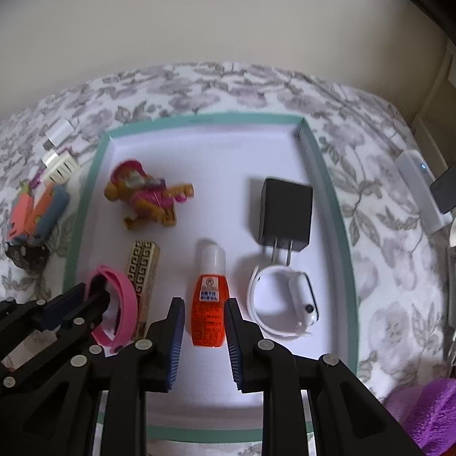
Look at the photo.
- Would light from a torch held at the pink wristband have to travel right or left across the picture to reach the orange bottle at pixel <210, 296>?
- Right
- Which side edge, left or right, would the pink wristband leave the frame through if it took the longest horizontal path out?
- Right
